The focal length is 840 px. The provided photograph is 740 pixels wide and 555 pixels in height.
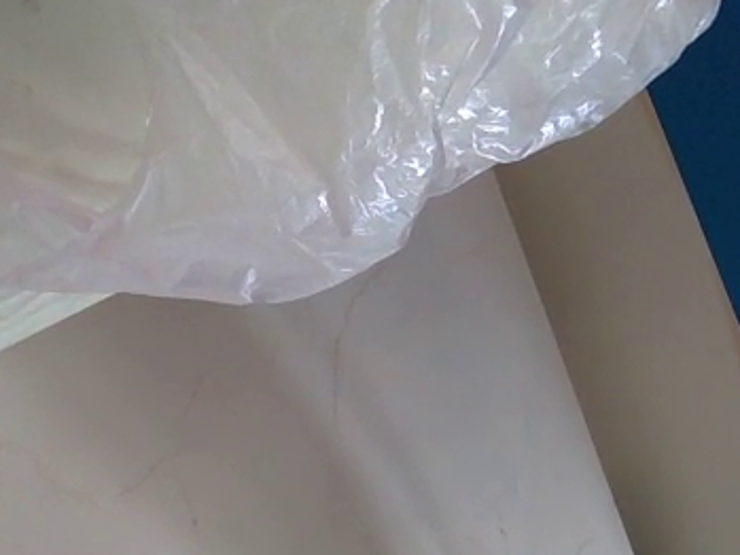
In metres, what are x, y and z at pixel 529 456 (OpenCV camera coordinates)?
(0.121, 0.139, 0.657)

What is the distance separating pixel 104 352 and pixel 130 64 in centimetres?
29.5

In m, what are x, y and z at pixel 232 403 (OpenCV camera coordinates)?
(-0.075, 0.069, 0.446)

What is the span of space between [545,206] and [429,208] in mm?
188

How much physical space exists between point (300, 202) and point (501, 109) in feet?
0.15

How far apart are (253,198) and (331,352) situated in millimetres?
391

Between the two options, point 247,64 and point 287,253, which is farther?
point 287,253

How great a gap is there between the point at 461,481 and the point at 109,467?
11.06 inches

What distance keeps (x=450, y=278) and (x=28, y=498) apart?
398 millimetres

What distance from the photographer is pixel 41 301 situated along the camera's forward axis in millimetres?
273

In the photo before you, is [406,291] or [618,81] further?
[406,291]

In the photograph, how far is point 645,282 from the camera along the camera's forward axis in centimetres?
77.7

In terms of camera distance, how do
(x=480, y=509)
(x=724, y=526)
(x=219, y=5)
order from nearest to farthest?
(x=219, y=5), (x=480, y=509), (x=724, y=526)

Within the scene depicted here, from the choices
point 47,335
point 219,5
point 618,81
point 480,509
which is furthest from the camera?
point 480,509

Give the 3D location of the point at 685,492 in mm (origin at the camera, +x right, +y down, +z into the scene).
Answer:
(277, 192, 768)

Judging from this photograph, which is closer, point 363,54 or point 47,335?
point 363,54

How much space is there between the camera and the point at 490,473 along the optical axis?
609mm

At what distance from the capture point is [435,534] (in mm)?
538

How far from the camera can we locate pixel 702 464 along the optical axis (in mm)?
758

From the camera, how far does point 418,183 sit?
154 millimetres

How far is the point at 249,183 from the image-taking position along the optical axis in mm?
135

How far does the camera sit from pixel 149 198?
0.13 m

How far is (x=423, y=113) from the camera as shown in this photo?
0.456 ft
